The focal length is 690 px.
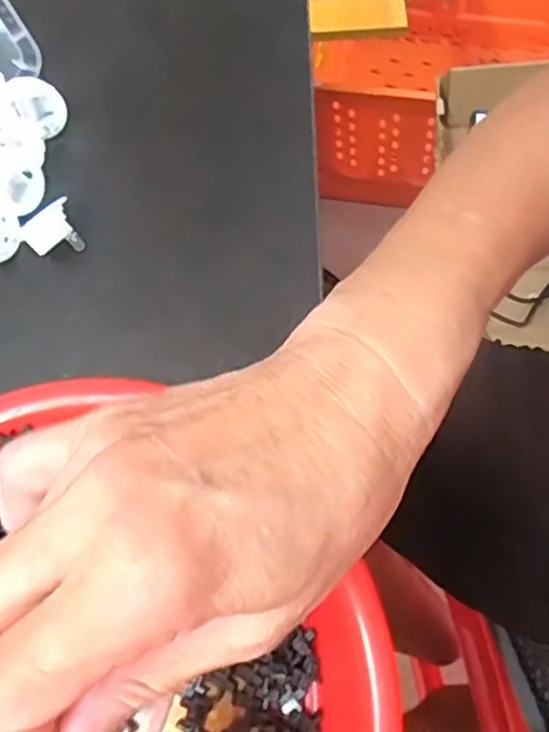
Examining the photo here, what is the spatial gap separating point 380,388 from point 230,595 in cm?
6.5

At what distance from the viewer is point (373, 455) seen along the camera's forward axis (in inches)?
7.23

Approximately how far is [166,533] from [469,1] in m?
1.296

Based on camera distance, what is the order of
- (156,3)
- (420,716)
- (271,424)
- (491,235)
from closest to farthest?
(271,424), (491,235), (156,3), (420,716)

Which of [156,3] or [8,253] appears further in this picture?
[156,3]

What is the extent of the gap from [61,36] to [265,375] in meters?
0.284

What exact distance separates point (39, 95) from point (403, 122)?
2.340 ft

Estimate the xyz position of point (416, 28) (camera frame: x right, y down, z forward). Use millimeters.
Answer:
(282, -672, 1265)

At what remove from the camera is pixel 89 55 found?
0.373 meters

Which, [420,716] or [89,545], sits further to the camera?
[420,716]

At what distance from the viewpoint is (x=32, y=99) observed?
0.354m

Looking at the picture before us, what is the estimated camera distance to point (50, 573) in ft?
0.563

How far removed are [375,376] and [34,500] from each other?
4.05 inches

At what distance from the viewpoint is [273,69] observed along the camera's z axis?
14.74 inches

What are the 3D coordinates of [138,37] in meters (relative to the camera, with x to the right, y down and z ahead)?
(-0.079, -0.191, 0.383)

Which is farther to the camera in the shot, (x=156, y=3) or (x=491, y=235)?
(x=156, y=3)

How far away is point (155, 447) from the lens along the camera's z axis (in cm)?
17.5

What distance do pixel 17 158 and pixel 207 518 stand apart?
0.856 feet

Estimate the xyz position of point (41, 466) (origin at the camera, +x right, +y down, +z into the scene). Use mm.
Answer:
(-65, 27, 207)

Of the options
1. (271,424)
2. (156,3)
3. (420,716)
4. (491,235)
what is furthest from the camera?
(420,716)

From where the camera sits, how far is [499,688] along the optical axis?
0.521 metres

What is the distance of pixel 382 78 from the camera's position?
127.2 centimetres

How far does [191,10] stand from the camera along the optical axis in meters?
0.388
